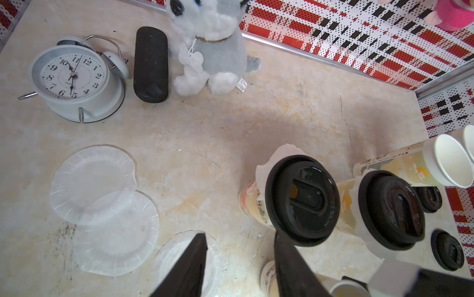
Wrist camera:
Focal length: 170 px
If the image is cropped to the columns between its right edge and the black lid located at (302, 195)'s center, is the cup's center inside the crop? yes
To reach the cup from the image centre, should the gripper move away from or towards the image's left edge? away from
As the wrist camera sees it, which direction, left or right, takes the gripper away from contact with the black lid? left
